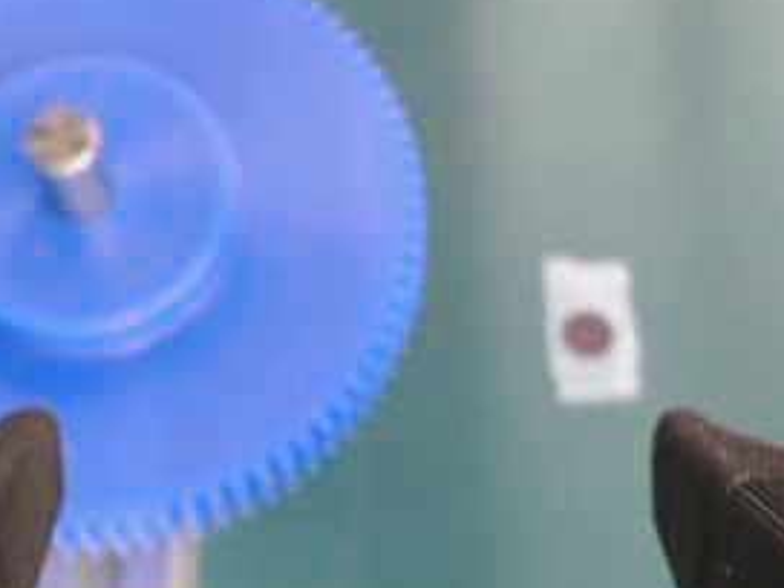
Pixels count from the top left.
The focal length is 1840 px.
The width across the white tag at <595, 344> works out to 1.9 cm.
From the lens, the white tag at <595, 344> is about 38.4 cm away.
